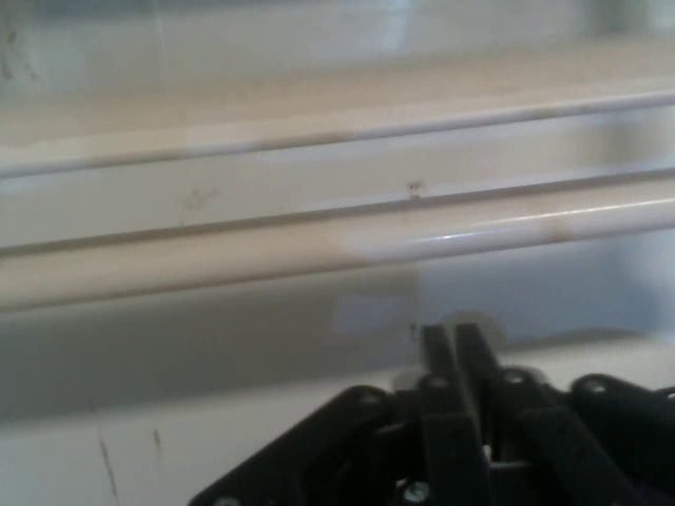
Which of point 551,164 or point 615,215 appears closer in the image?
point 615,215

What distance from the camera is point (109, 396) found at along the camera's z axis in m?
0.33

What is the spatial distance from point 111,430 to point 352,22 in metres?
0.25

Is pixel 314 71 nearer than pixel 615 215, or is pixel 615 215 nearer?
pixel 615 215

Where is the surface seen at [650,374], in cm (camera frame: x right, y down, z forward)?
(16.1, 6.4, 33.3)

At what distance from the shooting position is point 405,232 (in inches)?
8.59

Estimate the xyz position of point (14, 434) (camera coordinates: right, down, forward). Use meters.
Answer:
(-0.162, 0.092, 0.322)

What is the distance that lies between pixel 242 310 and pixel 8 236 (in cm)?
13.2

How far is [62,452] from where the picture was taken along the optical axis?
322mm

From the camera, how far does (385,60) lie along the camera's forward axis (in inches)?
13.80

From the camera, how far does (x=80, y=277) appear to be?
21.1 cm

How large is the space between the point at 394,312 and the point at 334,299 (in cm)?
3.2

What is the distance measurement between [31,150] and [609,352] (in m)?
0.28

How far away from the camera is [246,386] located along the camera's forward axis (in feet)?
1.08

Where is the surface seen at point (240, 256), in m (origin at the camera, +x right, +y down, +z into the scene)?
(-0.033, 0.002, 0.215)

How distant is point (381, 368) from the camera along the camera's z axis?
0.33m

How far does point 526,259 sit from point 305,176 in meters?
0.13

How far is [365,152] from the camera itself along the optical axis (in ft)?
1.17

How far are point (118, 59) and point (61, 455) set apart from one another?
0.678ft

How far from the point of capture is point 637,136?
0.37 metres

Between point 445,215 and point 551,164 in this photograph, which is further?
point 551,164
